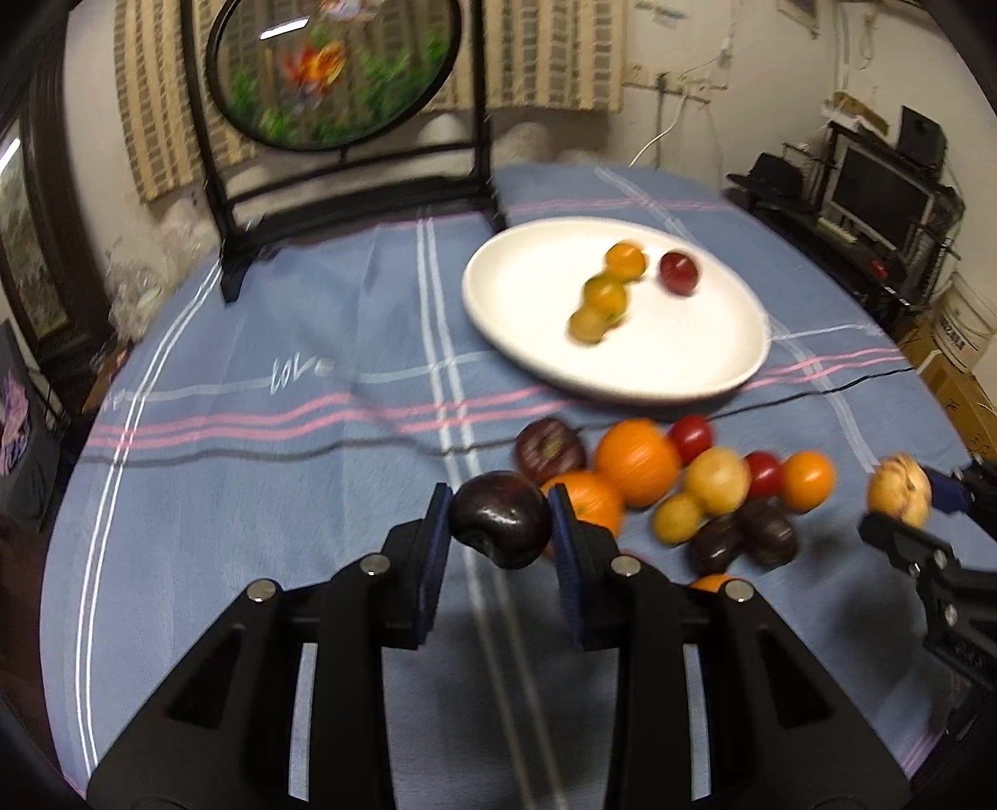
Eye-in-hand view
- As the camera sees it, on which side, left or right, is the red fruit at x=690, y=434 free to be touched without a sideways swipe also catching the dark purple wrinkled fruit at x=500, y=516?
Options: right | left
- right
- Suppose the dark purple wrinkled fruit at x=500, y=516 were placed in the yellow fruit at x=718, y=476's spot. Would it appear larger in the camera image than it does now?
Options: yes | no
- no
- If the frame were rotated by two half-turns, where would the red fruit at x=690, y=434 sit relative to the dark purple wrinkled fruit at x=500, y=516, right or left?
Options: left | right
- right
